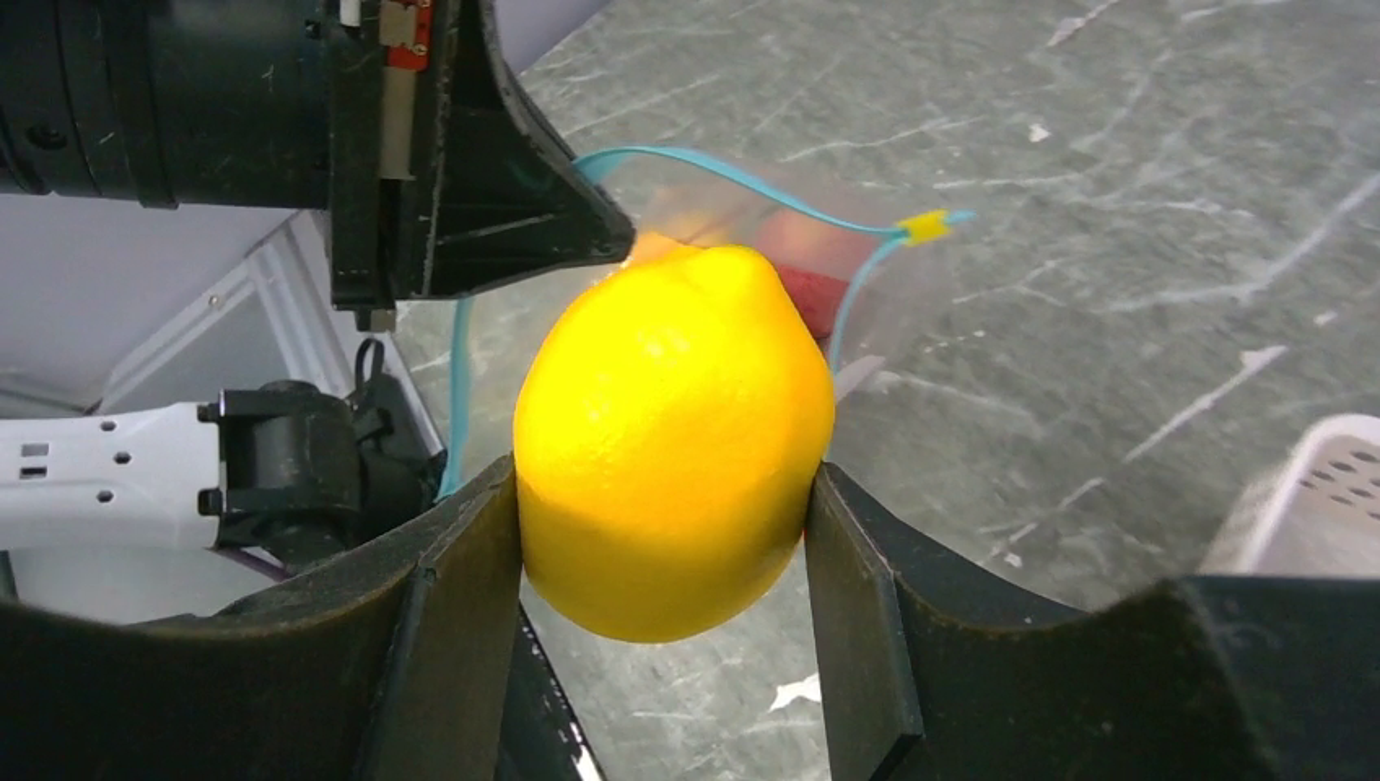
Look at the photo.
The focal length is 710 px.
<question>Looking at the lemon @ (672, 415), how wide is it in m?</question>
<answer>0.058</answer>
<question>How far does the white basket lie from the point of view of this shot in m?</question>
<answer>0.334</answer>
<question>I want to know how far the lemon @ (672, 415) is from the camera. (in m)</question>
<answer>0.120</answer>
